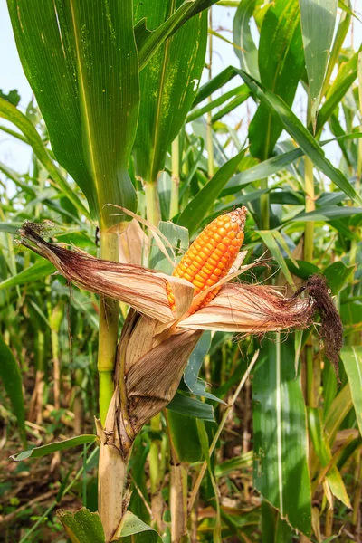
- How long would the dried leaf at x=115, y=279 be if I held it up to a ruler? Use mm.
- I'd say 217 mm.
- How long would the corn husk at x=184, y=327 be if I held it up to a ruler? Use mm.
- I'd say 419 mm.
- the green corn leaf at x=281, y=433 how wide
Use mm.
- The green corn leaf at x=281, y=433: about 91 mm.
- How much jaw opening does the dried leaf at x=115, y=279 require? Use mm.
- Around 41 mm, I'd say.
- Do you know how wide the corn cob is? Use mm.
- 55 mm
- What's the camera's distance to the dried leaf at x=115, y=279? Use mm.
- 813 mm.
